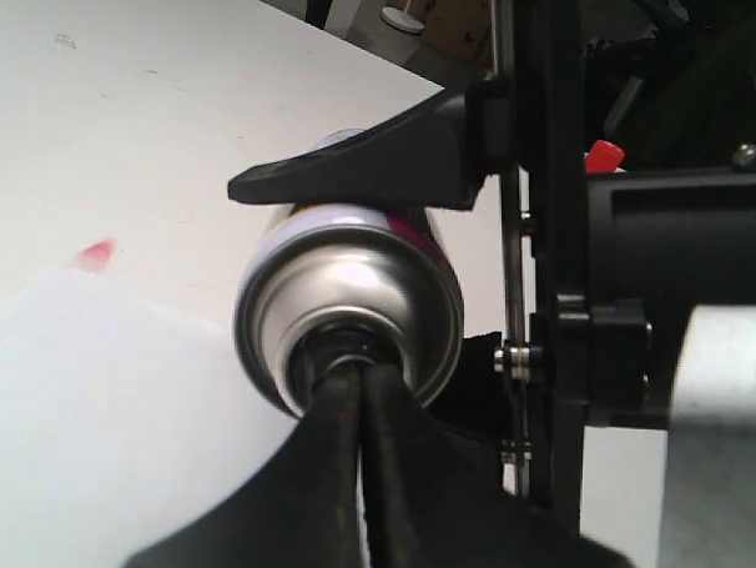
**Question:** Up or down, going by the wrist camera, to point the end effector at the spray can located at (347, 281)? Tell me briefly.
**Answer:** Up, in the image.

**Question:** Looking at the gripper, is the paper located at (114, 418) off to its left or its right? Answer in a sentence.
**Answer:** The answer is left.

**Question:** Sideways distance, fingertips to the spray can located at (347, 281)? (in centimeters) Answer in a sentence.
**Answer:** My estimate is 0.3 centimeters to the left.

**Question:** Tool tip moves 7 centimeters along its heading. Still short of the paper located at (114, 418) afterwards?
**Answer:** Yes

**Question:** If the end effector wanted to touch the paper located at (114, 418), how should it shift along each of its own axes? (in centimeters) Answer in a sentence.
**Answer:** It's 10.7 centimeters to the left, 8.4 centimeters down and 13.1 centimeters forward.

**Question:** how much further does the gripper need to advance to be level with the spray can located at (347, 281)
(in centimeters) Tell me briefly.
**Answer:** Something like 2.6 centimeters.

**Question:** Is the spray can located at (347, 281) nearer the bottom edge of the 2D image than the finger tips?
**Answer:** No.

